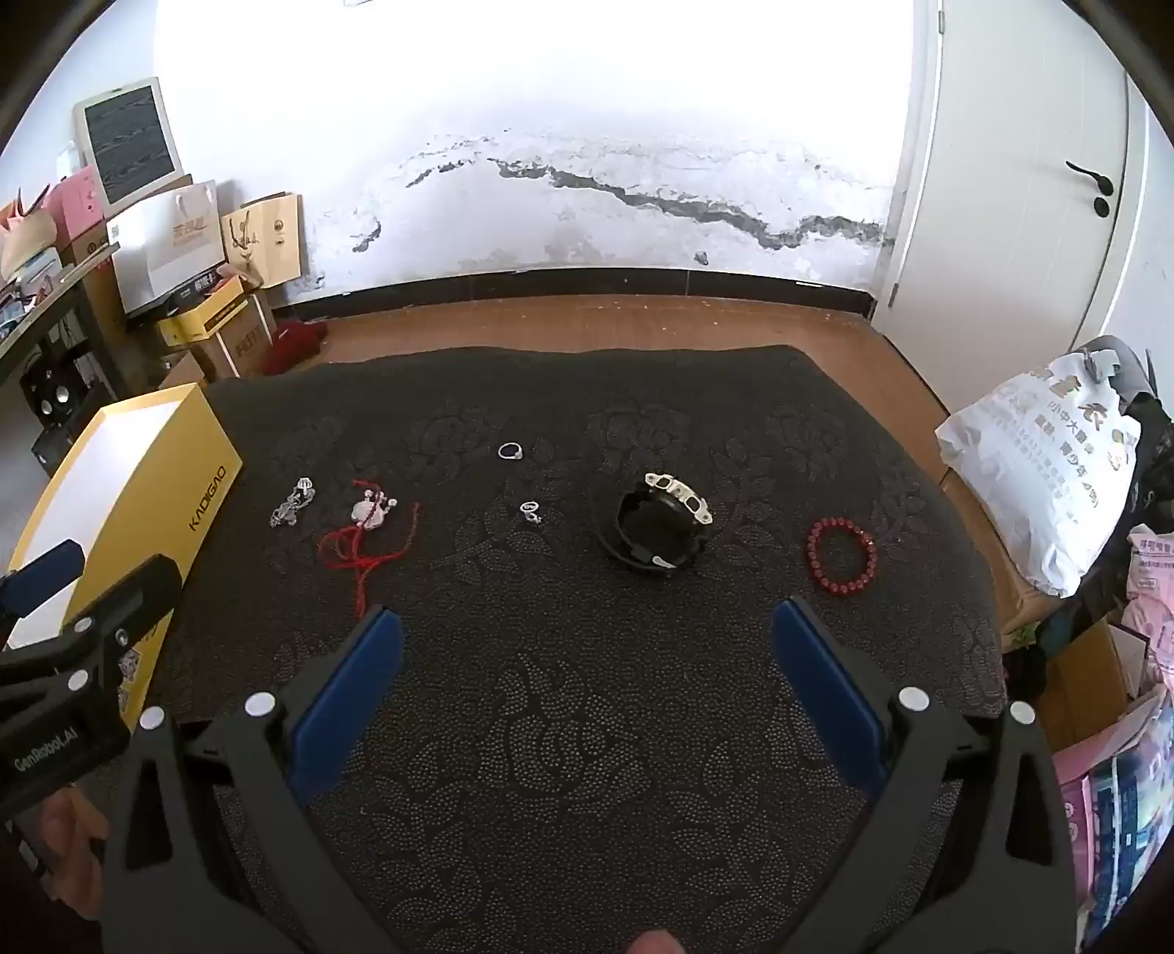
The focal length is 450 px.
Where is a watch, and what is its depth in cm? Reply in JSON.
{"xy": [657, 525], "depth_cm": 29.3}
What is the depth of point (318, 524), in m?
0.315
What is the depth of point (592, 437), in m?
0.378
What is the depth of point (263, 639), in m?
0.244
